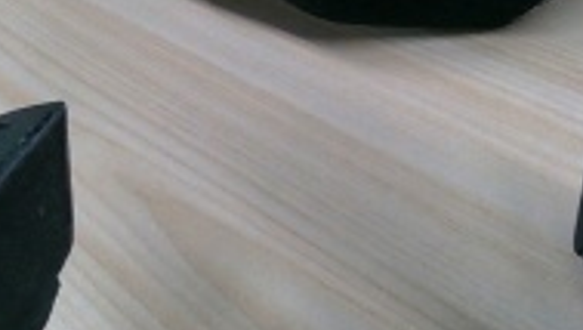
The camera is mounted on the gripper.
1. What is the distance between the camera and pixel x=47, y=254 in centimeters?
approx. 9 centimetres
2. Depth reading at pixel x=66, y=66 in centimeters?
approx. 18 centimetres
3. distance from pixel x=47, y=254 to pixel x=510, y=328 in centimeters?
approx. 8 centimetres
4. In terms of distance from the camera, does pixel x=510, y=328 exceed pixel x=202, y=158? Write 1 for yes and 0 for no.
0
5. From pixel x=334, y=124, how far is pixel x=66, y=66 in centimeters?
approx. 8 centimetres
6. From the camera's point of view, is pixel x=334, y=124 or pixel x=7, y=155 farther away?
pixel x=334, y=124
